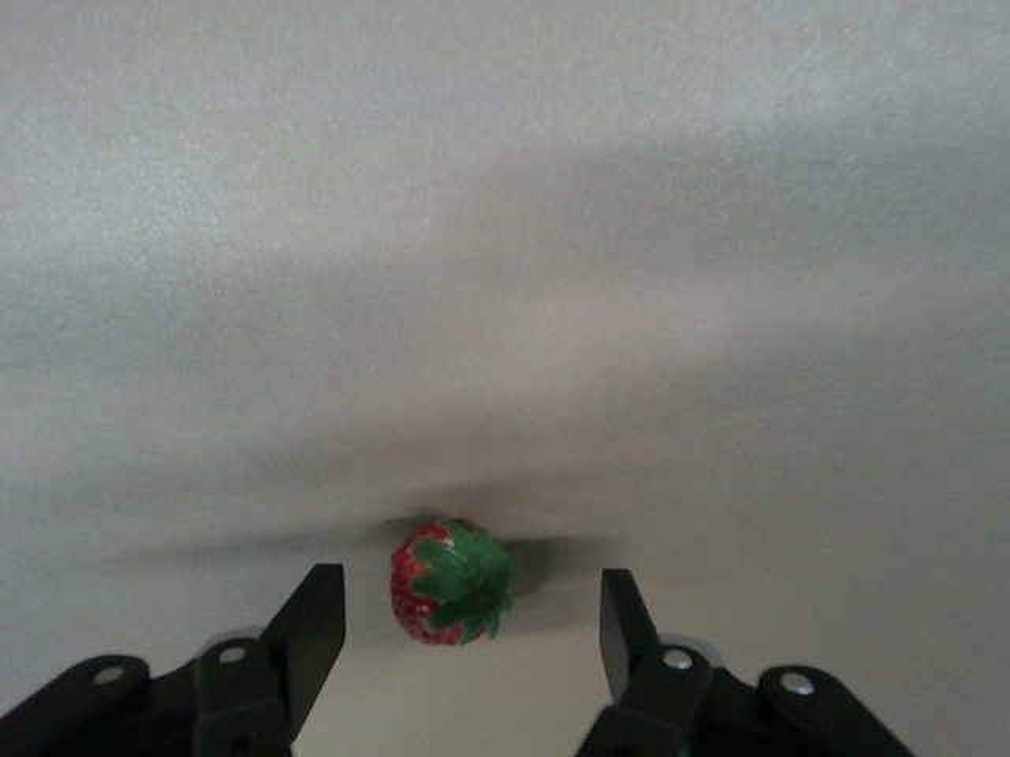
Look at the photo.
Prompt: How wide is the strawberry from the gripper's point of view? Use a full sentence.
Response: The width across the strawberry works out to 0.029 m.

